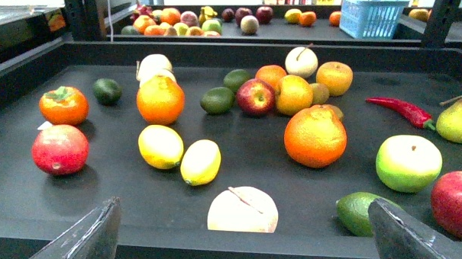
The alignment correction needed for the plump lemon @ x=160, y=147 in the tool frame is 9.9 cm to the left and 18.1 cm down.
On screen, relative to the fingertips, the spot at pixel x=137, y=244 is lower.
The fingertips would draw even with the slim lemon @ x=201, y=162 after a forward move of 30.1 cm.
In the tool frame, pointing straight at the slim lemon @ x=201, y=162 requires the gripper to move down.
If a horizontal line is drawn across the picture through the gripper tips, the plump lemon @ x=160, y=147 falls above it.
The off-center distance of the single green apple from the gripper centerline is 25.7 cm to the right.
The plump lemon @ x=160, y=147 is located 39.4 cm from the end effector's fingertips.
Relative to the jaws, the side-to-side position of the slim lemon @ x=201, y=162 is 3.4 cm to the left.
